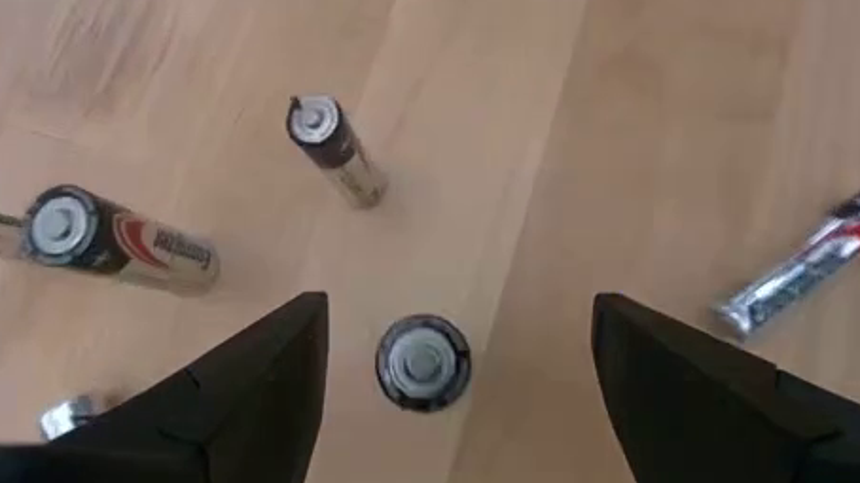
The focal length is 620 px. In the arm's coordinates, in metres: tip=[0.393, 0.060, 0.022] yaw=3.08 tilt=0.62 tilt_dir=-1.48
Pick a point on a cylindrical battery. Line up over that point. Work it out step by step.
Cylindrical battery: pixel (89, 235)
Where the gripper would land: (477, 333)
Offset right in the image ≈ -0.065 m
Offset up in the image ≈ 0.014 m
Image right, in the arm's axes = (cos(yaw), sin(yaw)) = (cos(3.08), sin(3.08)) = (-0.998, 0.062)
Image up, in the arm's axes = (-sin(yaw), cos(yaw)) = (-0.062, -0.998)
Move = offset right · image right + offset up · image up = -0.065 · (-0.998, 0.062) + 0.014 · (-0.062, -0.998) = (0.064, -0.018) m
Target = tip + move = (0.393, 0.060) + (0.064, -0.018) = (0.457, 0.042) m
Distance to move = √(0.064² + (-0.018)²) = 0.066 m
Lined up before moving (within 0.02 m)? 0.066 ≥ 0.02, so no
